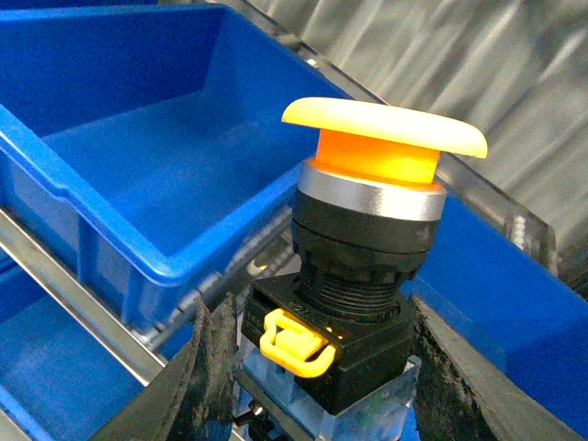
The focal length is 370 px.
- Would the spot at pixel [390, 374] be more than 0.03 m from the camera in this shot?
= yes
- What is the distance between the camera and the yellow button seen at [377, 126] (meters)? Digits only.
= 0.063
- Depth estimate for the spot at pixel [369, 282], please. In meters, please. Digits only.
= 0.072
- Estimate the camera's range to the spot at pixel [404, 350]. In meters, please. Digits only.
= 0.083
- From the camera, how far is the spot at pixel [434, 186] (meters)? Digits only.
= 0.074
